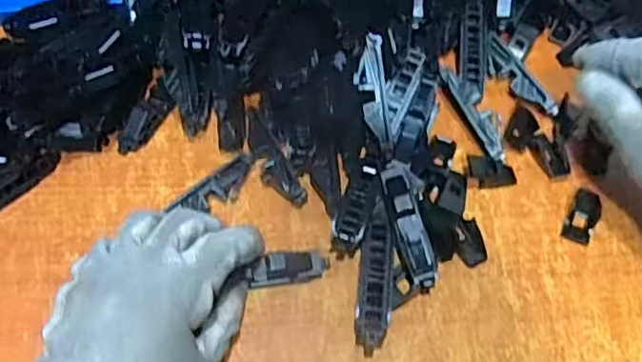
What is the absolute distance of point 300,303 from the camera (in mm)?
378

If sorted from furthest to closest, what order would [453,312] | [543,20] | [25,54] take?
1. [543,20]
2. [25,54]
3. [453,312]

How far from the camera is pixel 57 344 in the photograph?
0.308m

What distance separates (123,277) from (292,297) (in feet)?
0.355

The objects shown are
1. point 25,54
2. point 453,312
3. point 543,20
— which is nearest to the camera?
point 453,312

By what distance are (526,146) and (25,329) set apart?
1.142 feet

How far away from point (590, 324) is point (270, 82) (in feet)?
0.844

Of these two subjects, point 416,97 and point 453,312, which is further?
point 416,97

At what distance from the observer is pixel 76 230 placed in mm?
395

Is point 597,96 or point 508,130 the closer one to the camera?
point 597,96

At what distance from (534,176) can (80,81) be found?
316 mm

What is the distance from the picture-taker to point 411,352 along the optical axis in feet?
1.204

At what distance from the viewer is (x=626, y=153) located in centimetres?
36.5

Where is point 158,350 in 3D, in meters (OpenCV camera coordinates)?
(-0.077, 0.080, 0.297)

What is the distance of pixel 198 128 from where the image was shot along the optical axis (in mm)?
432

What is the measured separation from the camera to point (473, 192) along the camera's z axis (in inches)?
16.83

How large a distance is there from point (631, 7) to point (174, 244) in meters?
0.418

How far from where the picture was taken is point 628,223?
16.75 inches

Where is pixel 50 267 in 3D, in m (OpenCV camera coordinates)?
(-0.164, 0.052, 0.380)

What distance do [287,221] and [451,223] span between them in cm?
10.6

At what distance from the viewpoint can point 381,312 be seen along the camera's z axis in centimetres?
35.7

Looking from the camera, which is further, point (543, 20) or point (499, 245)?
point (543, 20)

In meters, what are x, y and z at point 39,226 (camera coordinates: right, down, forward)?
(-0.177, 0.028, 0.393)
